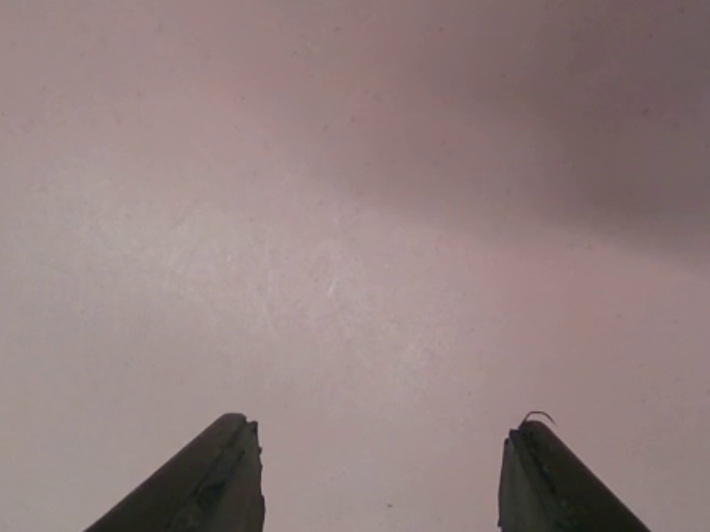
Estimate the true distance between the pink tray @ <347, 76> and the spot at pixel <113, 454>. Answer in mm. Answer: 115 mm
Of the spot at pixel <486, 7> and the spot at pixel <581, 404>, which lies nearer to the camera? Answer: the spot at pixel <486, 7>
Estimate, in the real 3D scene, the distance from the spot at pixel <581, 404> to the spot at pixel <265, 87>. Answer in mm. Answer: 92 mm
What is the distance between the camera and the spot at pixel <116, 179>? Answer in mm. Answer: 136 mm
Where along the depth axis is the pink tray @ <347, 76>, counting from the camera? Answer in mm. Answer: 118 mm
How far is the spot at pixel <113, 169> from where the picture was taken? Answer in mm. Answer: 135 mm
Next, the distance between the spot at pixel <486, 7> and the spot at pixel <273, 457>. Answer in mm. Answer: 113 mm
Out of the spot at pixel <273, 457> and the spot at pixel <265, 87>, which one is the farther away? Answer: the spot at pixel <273, 457>
